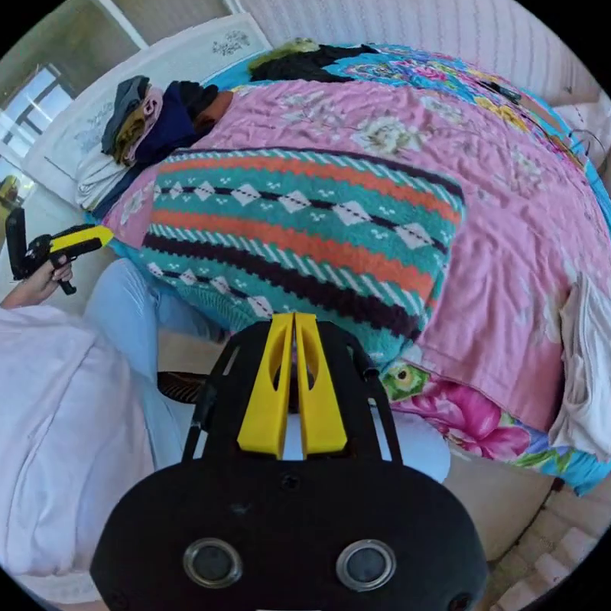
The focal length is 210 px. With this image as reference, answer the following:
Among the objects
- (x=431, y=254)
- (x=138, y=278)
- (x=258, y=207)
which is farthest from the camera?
(x=138, y=278)

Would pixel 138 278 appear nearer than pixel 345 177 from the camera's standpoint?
No

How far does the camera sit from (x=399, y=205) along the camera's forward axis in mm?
227

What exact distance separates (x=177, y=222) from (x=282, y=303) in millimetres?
254

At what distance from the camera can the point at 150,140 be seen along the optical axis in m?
0.43

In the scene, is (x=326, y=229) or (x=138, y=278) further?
(x=138, y=278)

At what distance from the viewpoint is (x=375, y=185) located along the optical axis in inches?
9.33

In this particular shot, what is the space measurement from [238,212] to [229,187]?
50 mm

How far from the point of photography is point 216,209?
0.982ft

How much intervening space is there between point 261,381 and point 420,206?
0.835ft

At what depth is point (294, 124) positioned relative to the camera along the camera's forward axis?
44.1 cm

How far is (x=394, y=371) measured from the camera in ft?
0.83

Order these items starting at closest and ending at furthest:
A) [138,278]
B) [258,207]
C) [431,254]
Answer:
[431,254]
[258,207]
[138,278]

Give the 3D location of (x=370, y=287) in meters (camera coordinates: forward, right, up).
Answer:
(0.227, 0.071, 0.019)

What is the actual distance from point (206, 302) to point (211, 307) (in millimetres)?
11

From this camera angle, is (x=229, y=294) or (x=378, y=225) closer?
(x=378, y=225)

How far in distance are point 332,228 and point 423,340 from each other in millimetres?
176

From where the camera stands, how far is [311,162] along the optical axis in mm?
258

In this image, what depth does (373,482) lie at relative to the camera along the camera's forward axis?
0.139 ft

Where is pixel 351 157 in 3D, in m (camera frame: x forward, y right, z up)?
(0.251, 0.066, 0.200)

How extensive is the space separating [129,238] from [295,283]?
54.3 cm

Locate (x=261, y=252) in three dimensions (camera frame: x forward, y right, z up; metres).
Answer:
(0.276, -0.058, 0.071)

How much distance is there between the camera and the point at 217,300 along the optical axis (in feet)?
1.06
